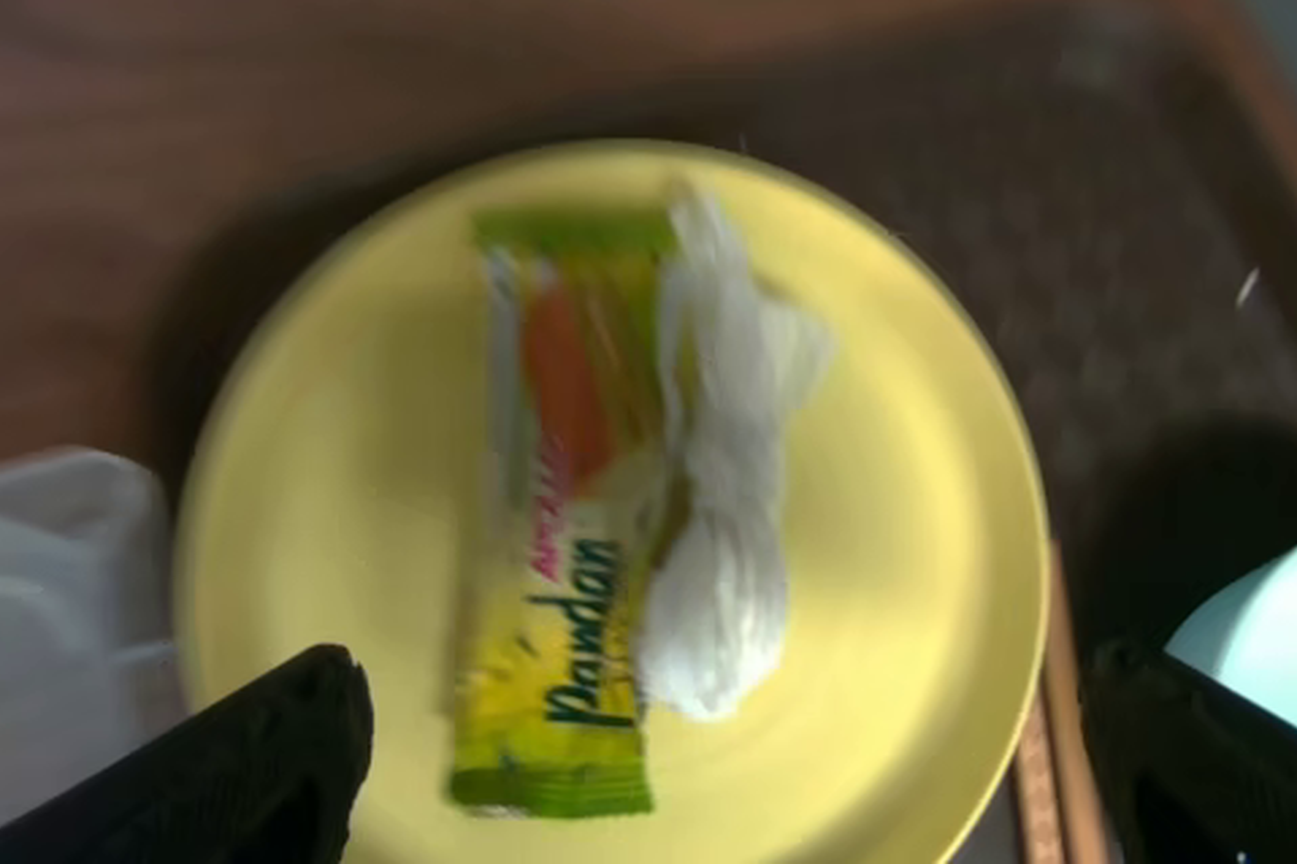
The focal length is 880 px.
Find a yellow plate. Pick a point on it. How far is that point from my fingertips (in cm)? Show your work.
Where the fingertips would meet: pixel (712, 690), depth: about 9.5 cm
Yellow plate: pixel (856, 759), depth: about 19.9 cm
Ahead = object depth - fingertip depth = 19.9 - 9.5 = 10.4 cm
Right of the fingertips: about 3.2 cm
Down from the fingertips: about 5.3 cm
Distance = sqrt(ahead^2 + right^2 + down^2) = sqrt(10.4^2 + 3.2^2 + 5.3^2) = 12.1 cm
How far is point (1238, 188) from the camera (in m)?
0.260
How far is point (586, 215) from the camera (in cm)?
21.7
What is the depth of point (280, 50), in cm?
24.4
